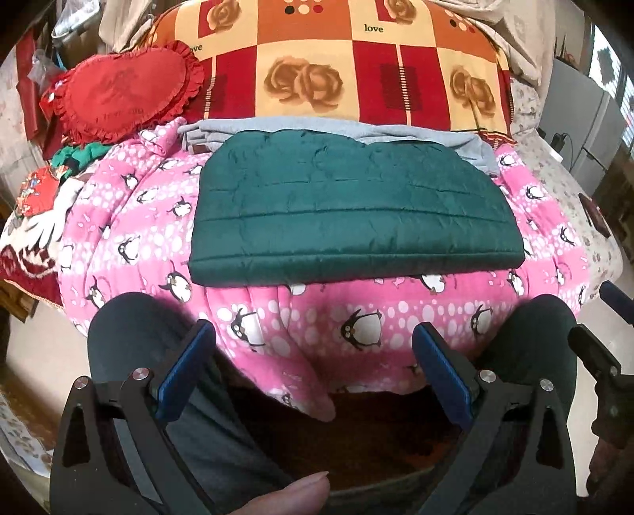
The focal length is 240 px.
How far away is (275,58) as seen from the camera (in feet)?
1.605

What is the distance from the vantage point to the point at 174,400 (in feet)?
0.214

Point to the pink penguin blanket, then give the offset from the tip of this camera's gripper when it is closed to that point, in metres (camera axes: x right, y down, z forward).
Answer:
(356, 321), offset (0.052, 0.039, 0.156)

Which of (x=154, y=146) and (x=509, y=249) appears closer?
(x=509, y=249)

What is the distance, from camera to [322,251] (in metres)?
0.239

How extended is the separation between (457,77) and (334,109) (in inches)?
16.76

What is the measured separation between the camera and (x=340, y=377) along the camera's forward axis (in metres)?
0.309

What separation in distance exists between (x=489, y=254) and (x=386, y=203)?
0.158m

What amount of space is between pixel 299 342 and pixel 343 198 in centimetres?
17.5

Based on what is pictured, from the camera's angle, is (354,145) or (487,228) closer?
(487,228)

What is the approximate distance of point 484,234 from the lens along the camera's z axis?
0.845 feet

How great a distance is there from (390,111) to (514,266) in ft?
1.662

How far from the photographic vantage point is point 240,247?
0.241 m

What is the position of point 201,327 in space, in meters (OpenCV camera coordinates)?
(-0.050, 0.030, 0.097)

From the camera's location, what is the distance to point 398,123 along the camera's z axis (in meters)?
0.569

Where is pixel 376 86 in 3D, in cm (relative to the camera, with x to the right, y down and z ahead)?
(16.9, -47.3, 52.8)

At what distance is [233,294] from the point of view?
28.3cm

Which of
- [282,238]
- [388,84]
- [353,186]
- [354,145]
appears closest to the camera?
[282,238]
